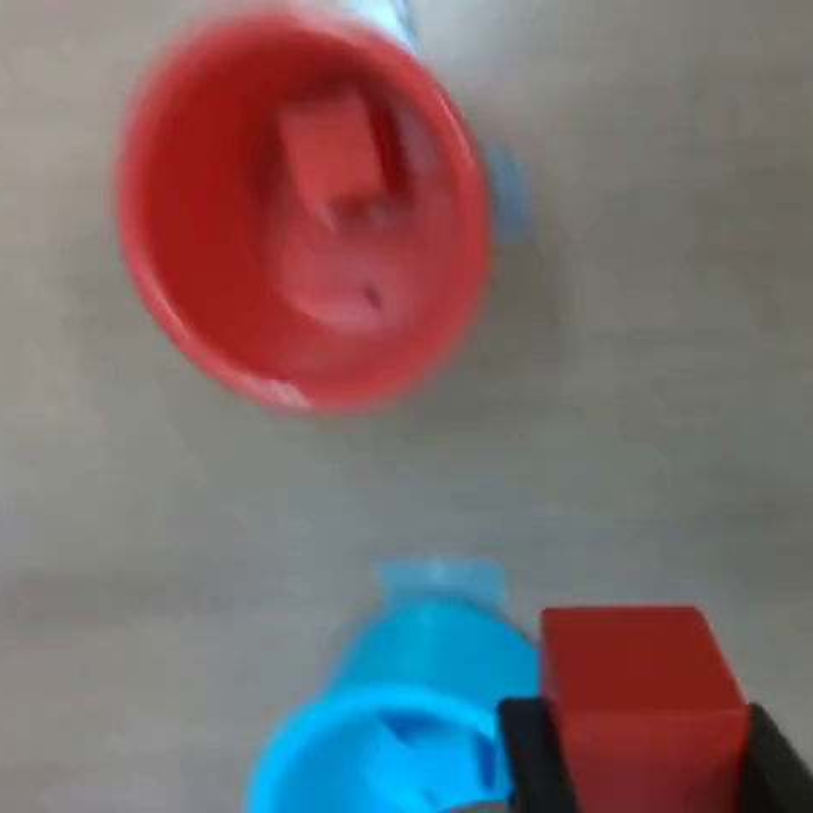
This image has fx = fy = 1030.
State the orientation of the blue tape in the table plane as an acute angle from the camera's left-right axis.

0°

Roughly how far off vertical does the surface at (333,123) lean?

87°

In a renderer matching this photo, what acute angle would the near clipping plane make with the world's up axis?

70°

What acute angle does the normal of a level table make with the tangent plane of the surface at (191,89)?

9°

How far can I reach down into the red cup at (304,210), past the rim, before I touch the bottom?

7.0cm

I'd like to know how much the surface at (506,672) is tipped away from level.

83°

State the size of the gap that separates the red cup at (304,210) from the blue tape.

8.2cm

